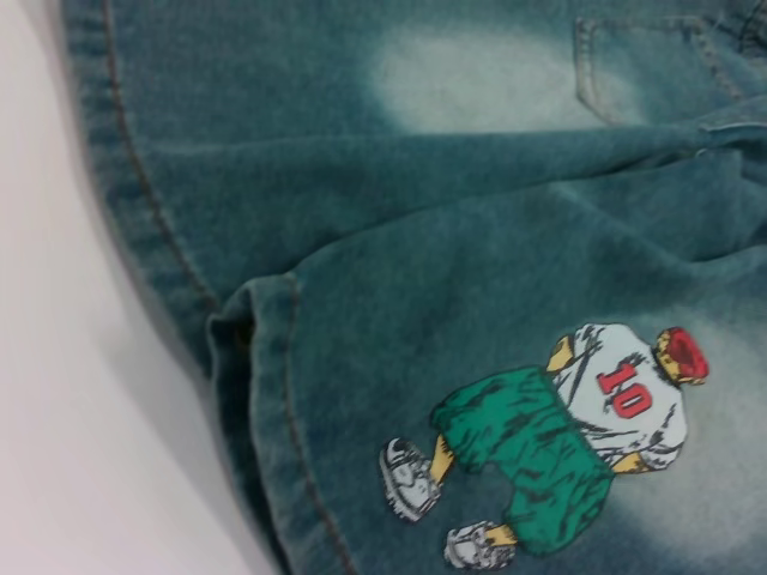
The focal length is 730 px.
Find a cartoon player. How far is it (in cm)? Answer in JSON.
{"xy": [565, 445], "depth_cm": 25.6}
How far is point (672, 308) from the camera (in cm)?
31.0
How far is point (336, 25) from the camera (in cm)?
32.2
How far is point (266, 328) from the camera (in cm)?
21.7
